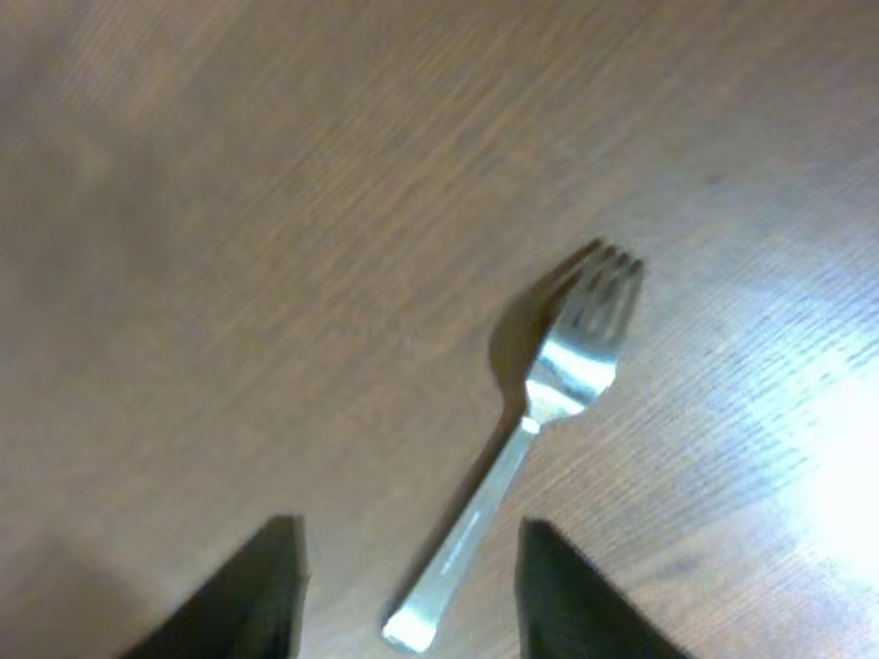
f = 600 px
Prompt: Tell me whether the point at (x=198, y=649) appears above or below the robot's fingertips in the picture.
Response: In the picture, the point at (x=198, y=649) is below the robot's fingertips.

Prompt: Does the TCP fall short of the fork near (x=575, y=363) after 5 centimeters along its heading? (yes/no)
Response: Yes

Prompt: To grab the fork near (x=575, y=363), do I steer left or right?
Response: Right, I think.

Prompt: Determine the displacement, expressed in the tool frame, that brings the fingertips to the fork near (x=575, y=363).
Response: Move 6.0 centimeters to the right, 2.9 centimeters down and 11.6 centimeters forward.

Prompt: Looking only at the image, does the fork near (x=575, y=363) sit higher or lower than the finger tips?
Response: The fork near (x=575, y=363) is higher in the image.

